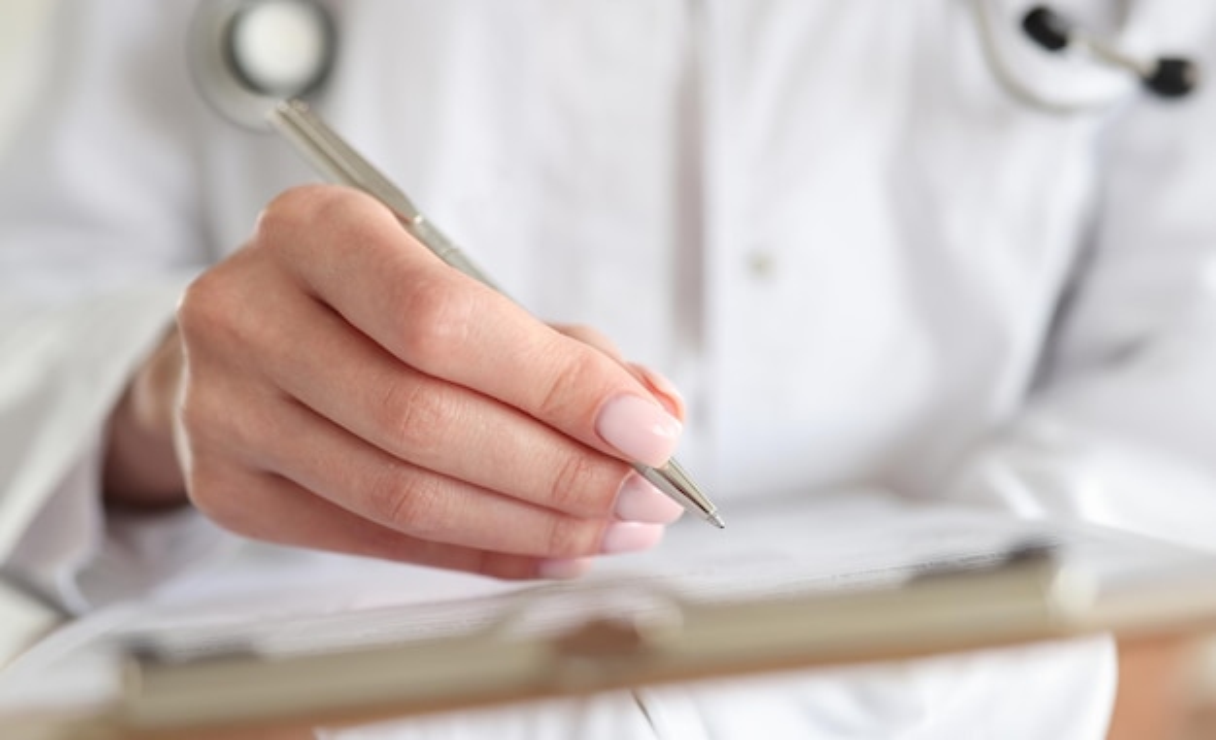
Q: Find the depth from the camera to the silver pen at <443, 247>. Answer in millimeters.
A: About 432 millimeters from the camera.
